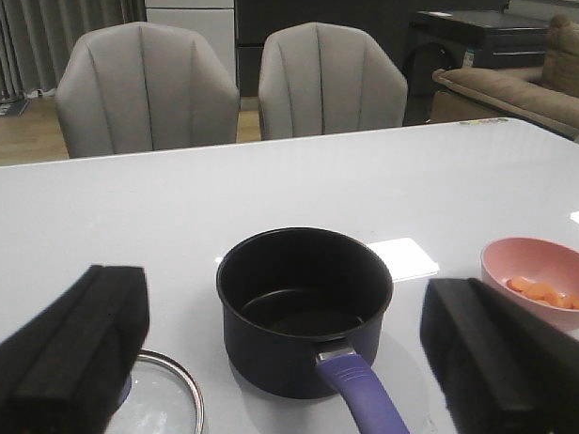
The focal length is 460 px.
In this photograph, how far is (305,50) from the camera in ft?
4.477

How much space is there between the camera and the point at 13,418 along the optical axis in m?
0.072

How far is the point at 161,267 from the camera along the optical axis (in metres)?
0.588

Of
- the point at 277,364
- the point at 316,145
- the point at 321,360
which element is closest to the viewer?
the point at 321,360

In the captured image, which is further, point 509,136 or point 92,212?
point 509,136

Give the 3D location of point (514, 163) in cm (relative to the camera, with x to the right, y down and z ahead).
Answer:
(43.7, -10.4, 89.9)

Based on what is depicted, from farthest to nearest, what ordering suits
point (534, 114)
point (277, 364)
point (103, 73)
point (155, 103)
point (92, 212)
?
point (534, 114)
point (155, 103)
point (103, 73)
point (92, 212)
point (277, 364)

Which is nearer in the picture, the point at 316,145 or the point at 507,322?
the point at 507,322

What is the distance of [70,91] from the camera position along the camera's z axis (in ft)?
3.730

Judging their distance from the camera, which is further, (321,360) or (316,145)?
(316,145)

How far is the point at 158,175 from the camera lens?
81.2 centimetres

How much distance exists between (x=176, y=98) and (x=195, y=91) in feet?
0.208

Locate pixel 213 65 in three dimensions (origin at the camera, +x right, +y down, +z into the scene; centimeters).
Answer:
(-21.1, -42.3, 127.0)

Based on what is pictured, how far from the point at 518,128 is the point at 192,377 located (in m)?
0.958

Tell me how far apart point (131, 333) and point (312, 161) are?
2.628ft

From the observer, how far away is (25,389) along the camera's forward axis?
73mm

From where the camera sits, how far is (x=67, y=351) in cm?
8.1

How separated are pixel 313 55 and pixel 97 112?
64.1 cm

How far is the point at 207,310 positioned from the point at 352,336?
0.650 feet

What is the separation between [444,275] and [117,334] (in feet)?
1.795

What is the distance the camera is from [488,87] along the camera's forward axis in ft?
5.466

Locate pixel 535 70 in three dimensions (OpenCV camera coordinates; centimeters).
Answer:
(102.6, -61.1, 191.6)

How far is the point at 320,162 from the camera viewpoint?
87.7 centimetres
